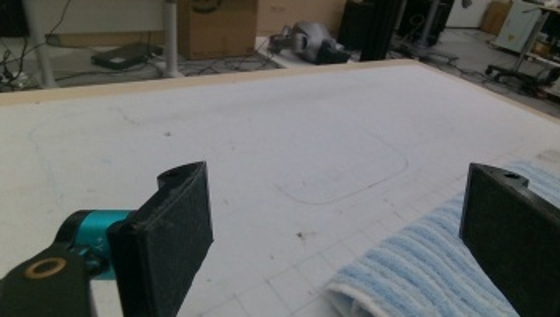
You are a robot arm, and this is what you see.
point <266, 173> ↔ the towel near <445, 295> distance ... 6.0 in
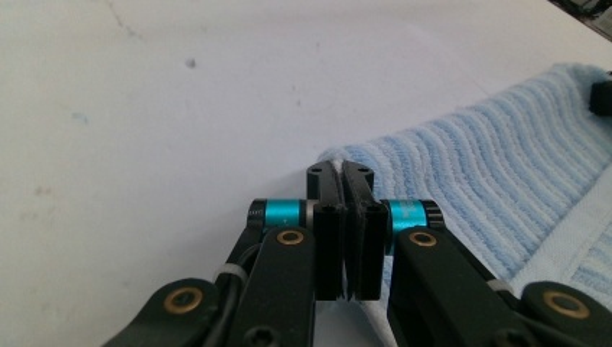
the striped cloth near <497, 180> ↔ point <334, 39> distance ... 5.3 in
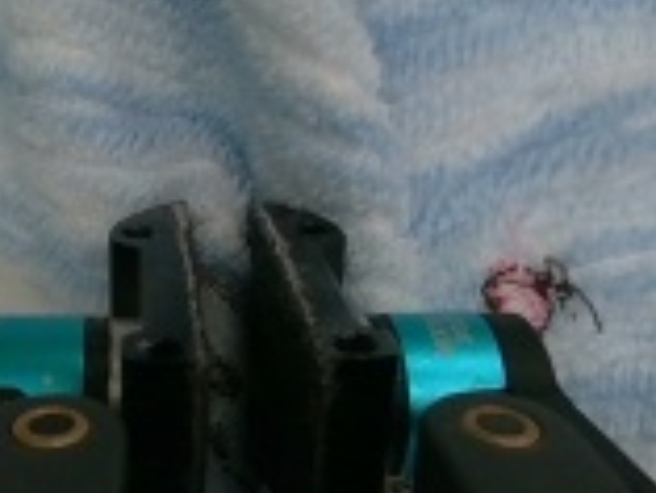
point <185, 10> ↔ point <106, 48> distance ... 0.4 in
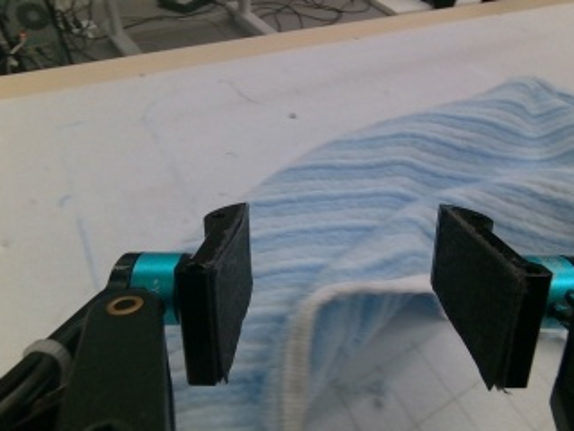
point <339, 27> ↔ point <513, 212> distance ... 11.3 in
